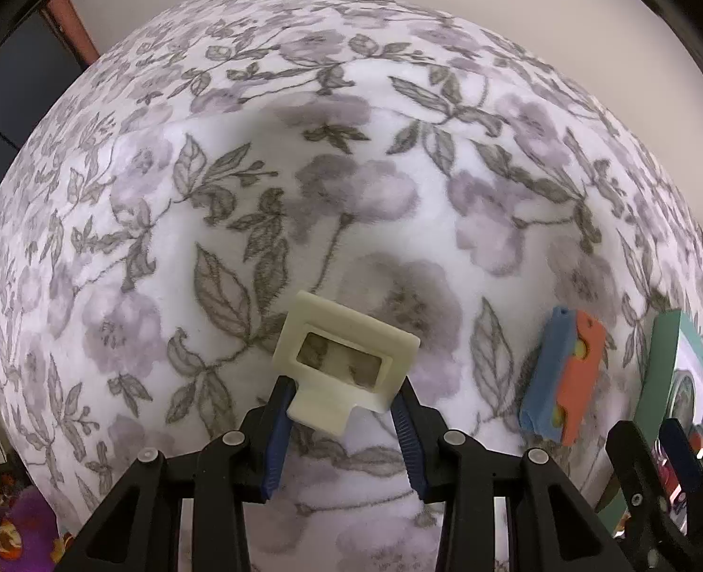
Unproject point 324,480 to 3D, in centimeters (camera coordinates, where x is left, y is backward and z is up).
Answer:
(1.2, -11.6, -9.2)

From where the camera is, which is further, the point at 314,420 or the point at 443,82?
the point at 443,82

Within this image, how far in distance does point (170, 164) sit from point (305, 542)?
24.7 cm

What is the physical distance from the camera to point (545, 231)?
150 millimetres

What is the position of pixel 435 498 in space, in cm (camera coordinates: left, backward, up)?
(-2.3, -5.9, -5.5)

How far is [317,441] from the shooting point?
0.12 metres

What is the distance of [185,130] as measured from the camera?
16.4 centimetres

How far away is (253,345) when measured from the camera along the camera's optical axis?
0.13 meters

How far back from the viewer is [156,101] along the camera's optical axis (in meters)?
0.18

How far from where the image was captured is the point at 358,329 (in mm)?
98

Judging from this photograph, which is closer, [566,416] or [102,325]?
[566,416]

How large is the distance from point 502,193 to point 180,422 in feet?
0.74

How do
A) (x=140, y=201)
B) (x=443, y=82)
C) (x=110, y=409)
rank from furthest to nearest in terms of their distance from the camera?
1. (x=443, y=82)
2. (x=140, y=201)
3. (x=110, y=409)

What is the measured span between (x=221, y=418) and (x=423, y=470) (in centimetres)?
10.4

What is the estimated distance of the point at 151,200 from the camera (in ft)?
0.51

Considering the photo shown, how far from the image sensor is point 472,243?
0.483 ft
